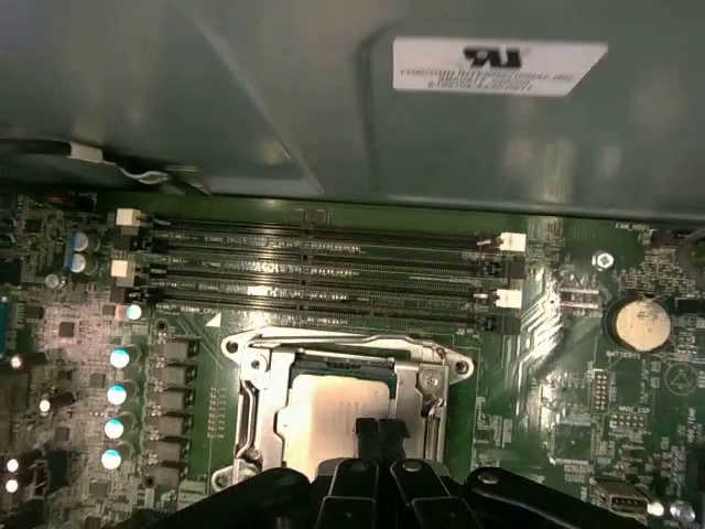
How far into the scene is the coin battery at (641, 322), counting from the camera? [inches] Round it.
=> 7 inches
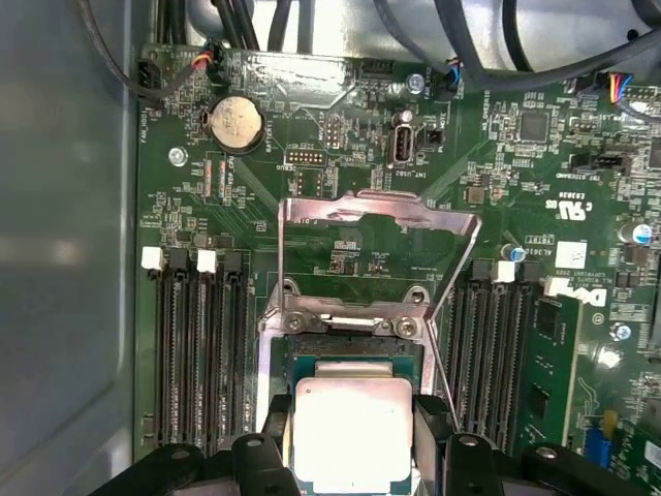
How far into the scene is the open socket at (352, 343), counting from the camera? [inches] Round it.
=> 6 inches
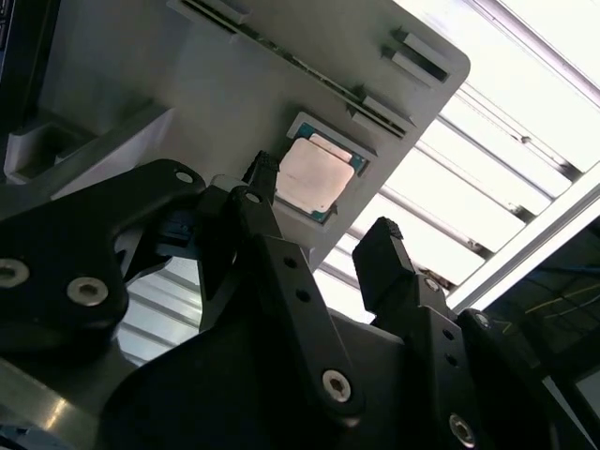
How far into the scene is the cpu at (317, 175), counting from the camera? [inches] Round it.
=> 9 inches
